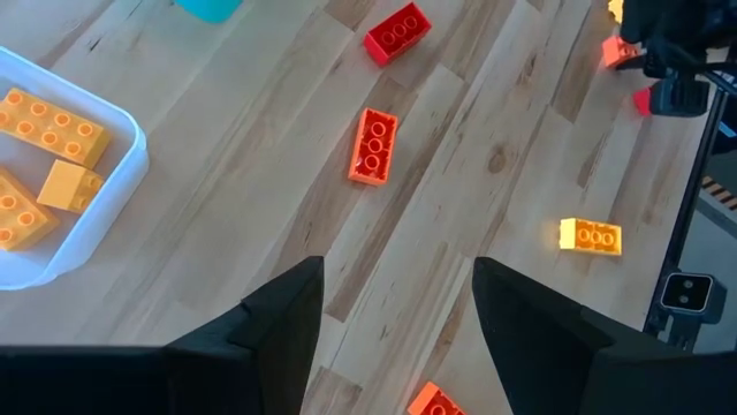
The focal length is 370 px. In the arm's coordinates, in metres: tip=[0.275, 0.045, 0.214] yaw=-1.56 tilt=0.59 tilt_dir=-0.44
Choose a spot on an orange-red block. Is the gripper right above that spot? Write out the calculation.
Orange-red block: pixel (372, 150)
Going straight down, the gripper lands at: (311, 277)
Error right in the picture ~ 0.052 m
Error up in the picture ~ 0.116 m
Picture right, in the arm's axes = (cos(yaw), sin(yaw)) = (cos(-1.56), sin(-1.56)) = (0.011, -1.000)
Picture up, in the arm's axes = (-sin(yaw), cos(yaw)) = (1.000, 0.011)
Move = error right * picture right + error up * picture up = 0.052 * (0.011, -1.000) + 0.116 * (1.000, 0.011) = (0.117, -0.051) m
Target = tip + move = (0.275, 0.045) + (0.117, -0.051) = (0.392, -0.006) m
Distance to move = sqrt(0.117**2 + (-0.051)**2) = 0.128 m
Lined up (within 0.02 m)? 0.128 >= 0.02, so no
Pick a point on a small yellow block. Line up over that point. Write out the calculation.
Small yellow block: pixel (73, 185)
Going straight down, the gripper lands at: (311, 277)
Error right in the picture ~ -0.173 m
Error up in the picture ~ 0.064 m
Picture right, in the arm's axes = (cos(yaw), sin(yaw)) = (cos(-1.56), sin(-1.56)) = (0.011, -1.000)
Picture up, in the arm's axes = (-sin(yaw), cos(yaw)) = (1.000, 0.011)
Move = error right * picture right + error up * picture up = -0.173 * (0.011, -1.000) + 0.064 * (1.000, 0.011) = (0.062, 0.174) m
Target = tip + move = (0.275, 0.045) + (0.062, 0.174) = (0.337, 0.219) m
Distance to move = sqrt(0.062**2 + 0.174**2) = 0.185 m
Lined up before moving (within 0.02 m)? 0.185 >= 0.02, so no
